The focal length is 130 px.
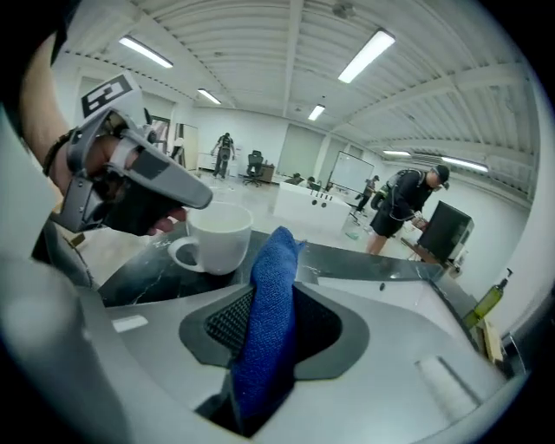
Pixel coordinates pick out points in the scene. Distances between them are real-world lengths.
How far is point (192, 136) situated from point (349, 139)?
5.95 meters

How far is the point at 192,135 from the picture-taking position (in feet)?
12.62

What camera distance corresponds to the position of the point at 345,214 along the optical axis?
244.0 centimetres

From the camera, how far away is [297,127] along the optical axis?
4.15 metres

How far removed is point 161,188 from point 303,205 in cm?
241.3

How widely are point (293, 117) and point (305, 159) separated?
5.310 feet

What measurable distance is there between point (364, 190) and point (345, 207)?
70.05 inches

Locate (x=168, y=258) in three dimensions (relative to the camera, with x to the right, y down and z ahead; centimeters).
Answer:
(-17.0, 6.2, 16.5)

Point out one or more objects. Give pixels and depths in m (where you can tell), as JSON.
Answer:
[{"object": "counter", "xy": [139, 276]}, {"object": "blue cloth", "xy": [266, 303], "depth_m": 0.091}, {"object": "white mug", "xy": [222, 238], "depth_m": 0.137}]

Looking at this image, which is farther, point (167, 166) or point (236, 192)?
point (236, 192)

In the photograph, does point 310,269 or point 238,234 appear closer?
point 238,234

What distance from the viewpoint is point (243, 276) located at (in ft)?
0.60

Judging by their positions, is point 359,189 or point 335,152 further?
point 335,152

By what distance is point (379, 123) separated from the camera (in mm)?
2507

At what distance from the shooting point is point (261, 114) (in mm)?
3975

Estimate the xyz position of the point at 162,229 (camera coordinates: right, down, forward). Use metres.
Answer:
(-0.136, 0.012, 0.125)

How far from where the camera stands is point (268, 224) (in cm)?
226.1

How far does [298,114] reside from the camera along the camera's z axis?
12.160 ft
